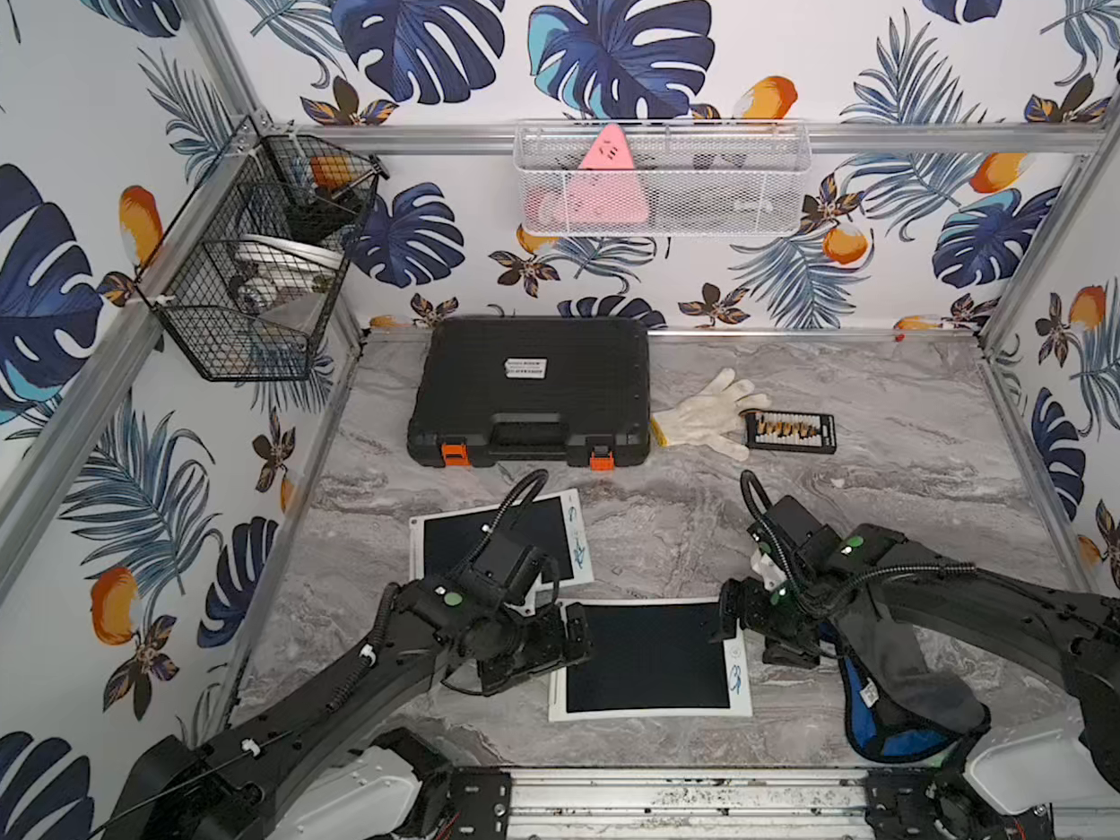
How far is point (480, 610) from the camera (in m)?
0.601
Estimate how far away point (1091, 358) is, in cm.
100.1
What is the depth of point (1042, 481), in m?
1.107
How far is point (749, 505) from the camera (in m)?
0.709
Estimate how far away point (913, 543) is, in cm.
61.1
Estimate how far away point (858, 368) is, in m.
1.203
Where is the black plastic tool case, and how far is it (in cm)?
(520, 390), 108.2 cm
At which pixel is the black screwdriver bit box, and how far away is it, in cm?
(816, 433), 108.1 cm
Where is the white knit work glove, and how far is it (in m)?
(713, 416), 1.121 m
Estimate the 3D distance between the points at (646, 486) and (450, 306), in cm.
52.2
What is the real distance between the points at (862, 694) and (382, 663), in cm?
58.8
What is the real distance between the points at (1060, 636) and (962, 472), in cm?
62.7
